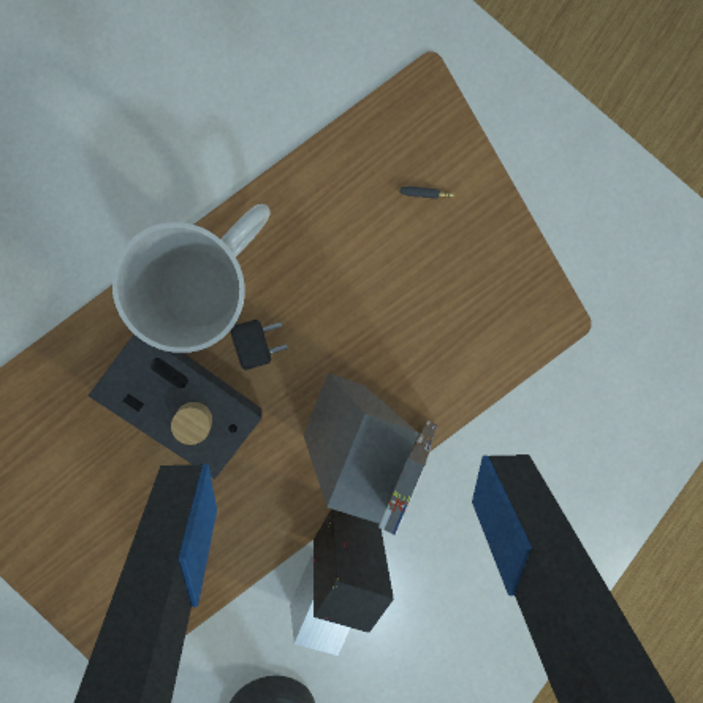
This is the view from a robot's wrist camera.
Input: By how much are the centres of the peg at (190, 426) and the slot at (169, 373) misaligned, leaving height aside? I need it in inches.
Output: 1.6 in
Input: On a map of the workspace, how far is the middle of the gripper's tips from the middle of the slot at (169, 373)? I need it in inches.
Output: 3.8 in
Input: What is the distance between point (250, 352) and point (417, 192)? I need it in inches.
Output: 7.5 in
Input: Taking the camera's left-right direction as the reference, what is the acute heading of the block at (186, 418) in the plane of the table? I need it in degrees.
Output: 39 degrees
